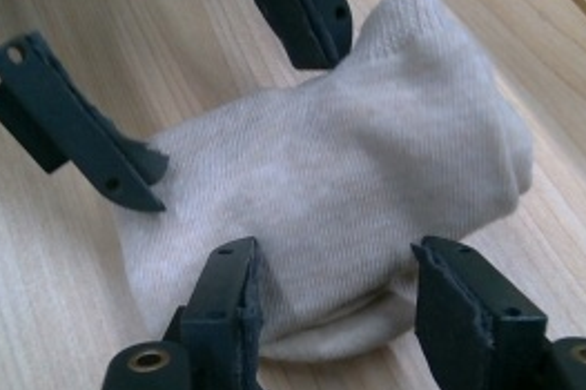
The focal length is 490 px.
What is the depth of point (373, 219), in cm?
9.0
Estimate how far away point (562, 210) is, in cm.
13.6
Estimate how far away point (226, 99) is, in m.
0.14
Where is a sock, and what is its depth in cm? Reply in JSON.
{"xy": [362, 159], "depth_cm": 8.9}
